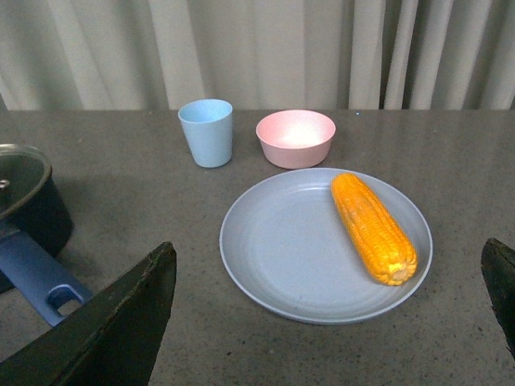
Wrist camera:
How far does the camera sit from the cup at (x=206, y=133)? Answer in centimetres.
50.5 cm
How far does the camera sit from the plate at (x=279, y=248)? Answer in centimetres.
40.7 cm
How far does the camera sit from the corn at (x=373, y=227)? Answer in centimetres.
37.2 cm
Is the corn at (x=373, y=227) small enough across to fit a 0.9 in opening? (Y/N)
N
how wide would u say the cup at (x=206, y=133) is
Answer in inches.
2.6 in
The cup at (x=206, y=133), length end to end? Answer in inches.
4.0 in
